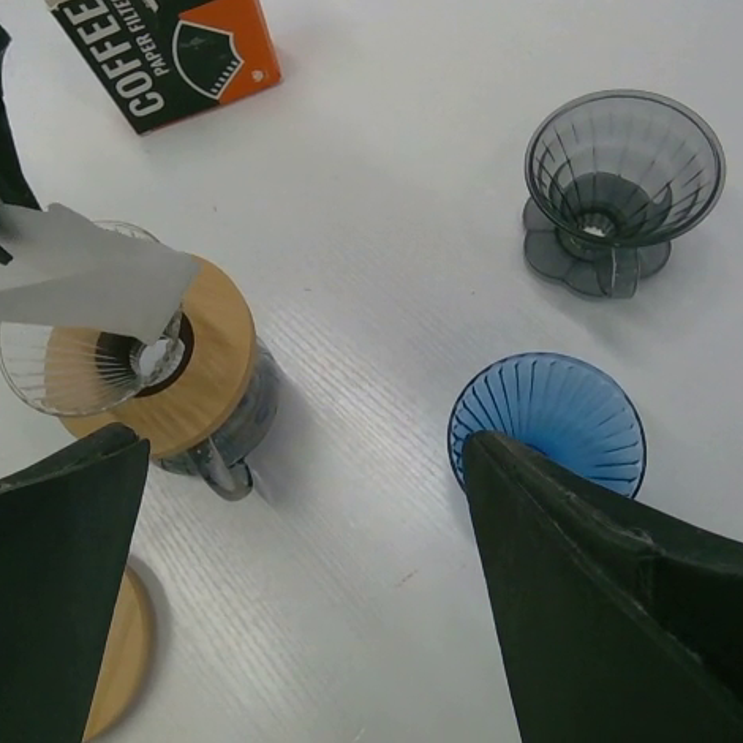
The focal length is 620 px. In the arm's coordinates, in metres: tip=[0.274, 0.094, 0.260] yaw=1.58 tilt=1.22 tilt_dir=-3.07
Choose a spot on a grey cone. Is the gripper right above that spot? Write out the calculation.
Grey cone: at (618, 182)
Going straight down, the gripper lands at: (386, 527)
Offset right in the picture ≈ 0.161 m
Offset up in the picture ≈ 0.210 m
Picture right, in the arm's axes = (cos(yaw), sin(yaw)) = (cos(1.58), sin(1.58)) = (-0.009, 1.000)
Picture up, in the arm's axes = (-sin(yaw), cos(yaw)) = (-1.000, -0.009)
Move = offset right × picture right + offset up × picture up = 0.161 × (-0.009, 1.000) + 0.210 × (-1.000, -0.009) = (-0.211, 0.159) m
Goal = tip + move = (0.274, 0.094) + (-0.211, 0.159) = (0.063, 0.253) m
Length of the move = √((-0.211)² + 0.159²) = 0.264 m
Lined up (within 0.02 m)? 0.264 ≥ 0.02, so no
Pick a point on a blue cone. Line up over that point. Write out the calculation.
Blue cone: at (547, 419)
Going straight down, the gripper lands at: (386, 527)
Offset right in the picture ≈ 0.098 m
Offset up in the picture ≈ 0.055 m
Picture right, in the arm's axes = (cos(yaw), sin(yaw)) = (cos(1.58), sin(1.58)) = (-0.009, 1.000)
Picture up, in the arm's axes = (-sin(yaw), cos(yaw)) = (-1.000, -0.009)
Move = offset right × picture right + offset up × picture up = 0.098 × (-0.009, 1.000) + 0.055 × (-1.000, -0.009) = (-0.056, 0.098) m
Goal = tip + move = (0.274, 0.094) + (-0.056, 0.098) = (0.218, 0.192) m
Length of the move = √((-0.056)² + 0.098²) = 0.113 m
Lined up before the move (within 0.02 m)? 0.113 ≥ 0.02, so no
